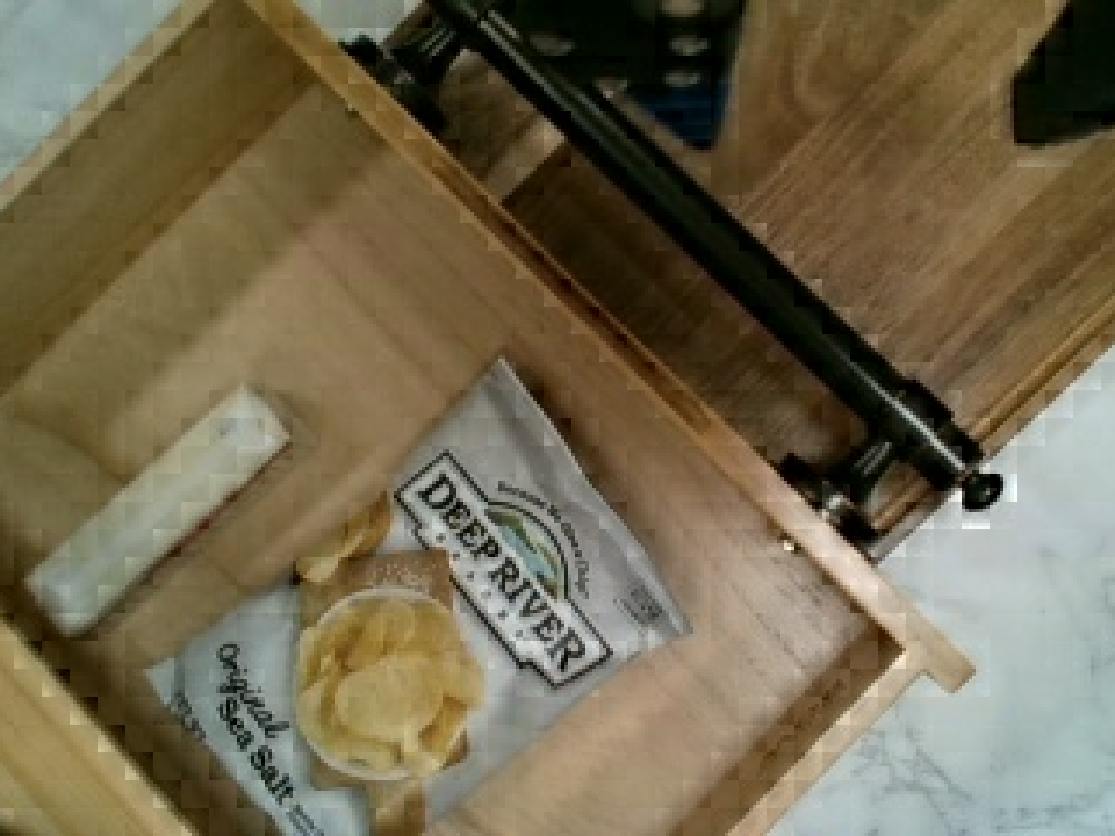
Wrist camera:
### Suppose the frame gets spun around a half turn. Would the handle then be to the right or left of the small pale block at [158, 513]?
left

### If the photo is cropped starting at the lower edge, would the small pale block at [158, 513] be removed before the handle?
yes

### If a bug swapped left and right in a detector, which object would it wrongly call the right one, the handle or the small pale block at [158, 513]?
the small pale block

